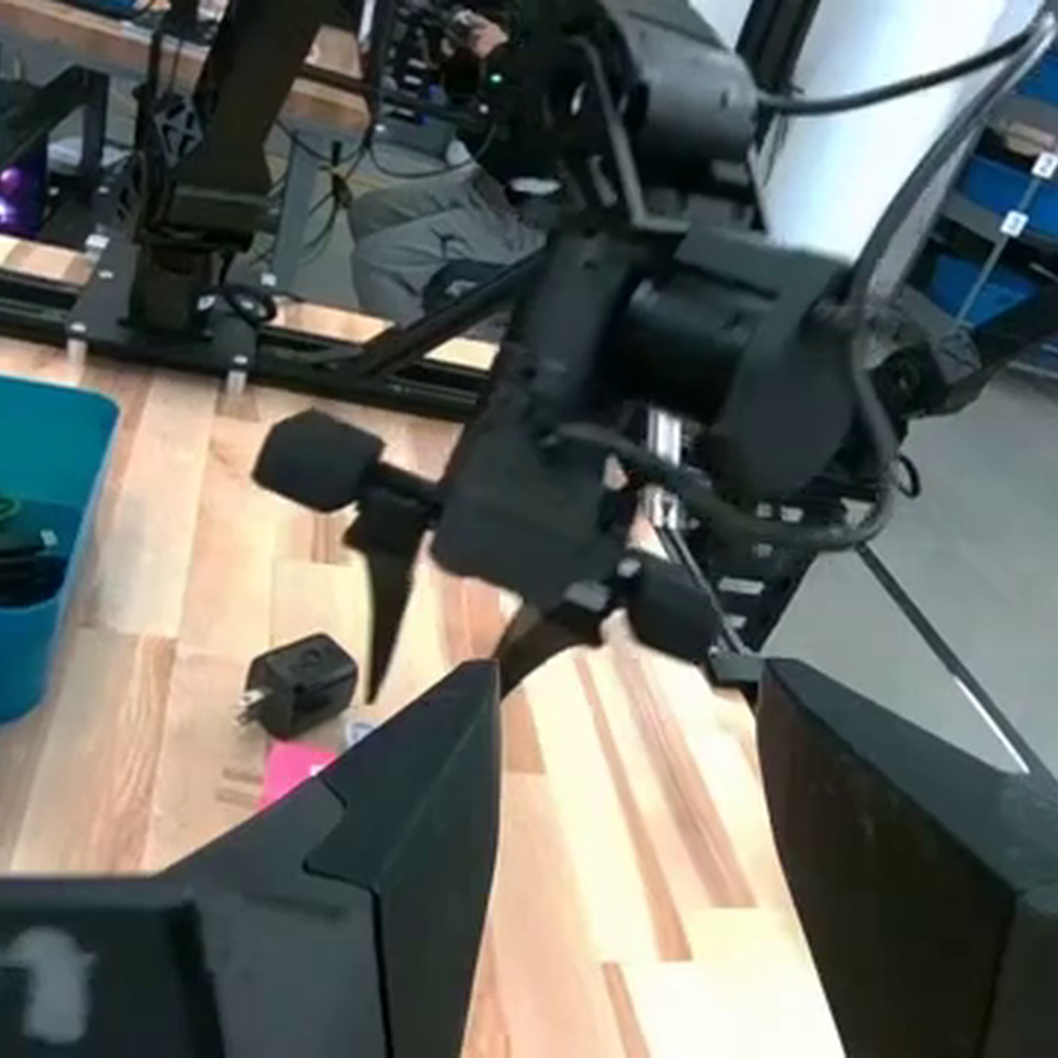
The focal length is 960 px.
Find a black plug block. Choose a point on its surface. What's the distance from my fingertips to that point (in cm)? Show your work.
Where the fingertips would meet: at (641, 704), depth ≈ 11.0 cm
Black plug block: at (301, 677), depth ≈ 42.2 cm
Forward = object depth - fingertip depth = 42.2 - 11.0 = 31.2 cm
Right of the fingertips ≈ -12.2 cm
Down from the fingertips ≈ 4.3 cm
Distance = sqrt(forward^2 + right^2 + down^2) = sqrt(31.2^2 + (-12.2)^2 + 4.3^2) = 33.8 cm
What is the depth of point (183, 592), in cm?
49.3
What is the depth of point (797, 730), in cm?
9.3
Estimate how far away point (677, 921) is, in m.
0.414
